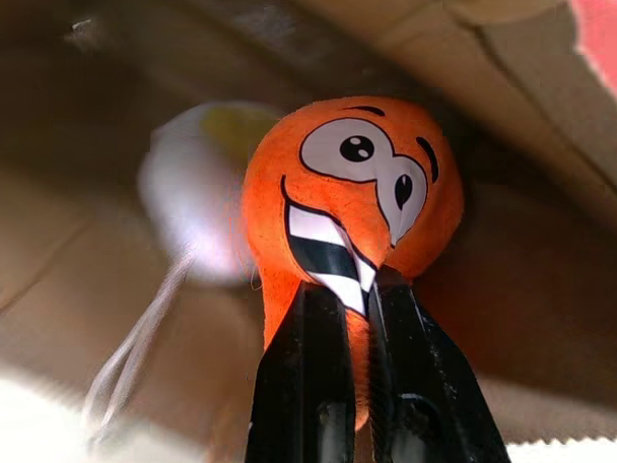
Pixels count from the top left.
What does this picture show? A black gripper holds an orange soft toy with a cartoon face in front of a brown paper or cardboard container, with a blurry white round object with a string behind it.
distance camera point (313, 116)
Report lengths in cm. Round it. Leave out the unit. 10
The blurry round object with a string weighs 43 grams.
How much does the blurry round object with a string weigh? It weighs 43 grams.
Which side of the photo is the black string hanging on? The left, but the string is white.
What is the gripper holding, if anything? An orange soft toy with a cartoon face.
